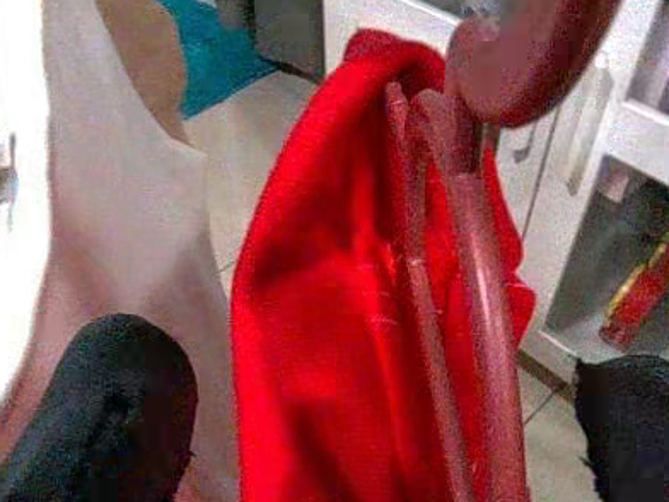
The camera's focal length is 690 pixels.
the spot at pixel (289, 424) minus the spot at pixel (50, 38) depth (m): -0.10
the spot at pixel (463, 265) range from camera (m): 0.09
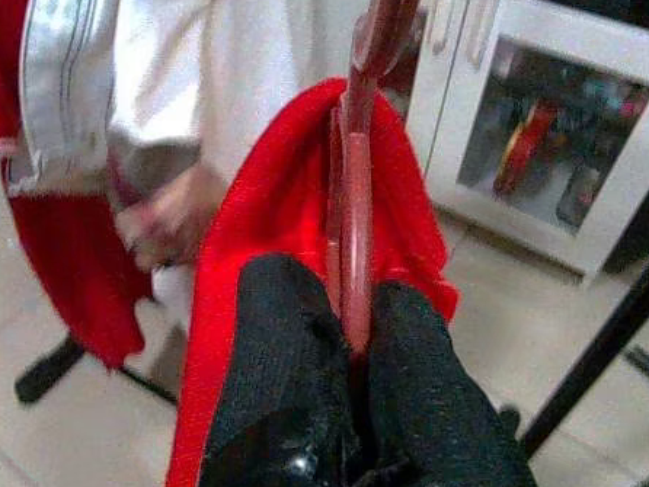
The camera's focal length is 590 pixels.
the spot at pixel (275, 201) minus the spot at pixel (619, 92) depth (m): -0.84
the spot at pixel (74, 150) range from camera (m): 0.42
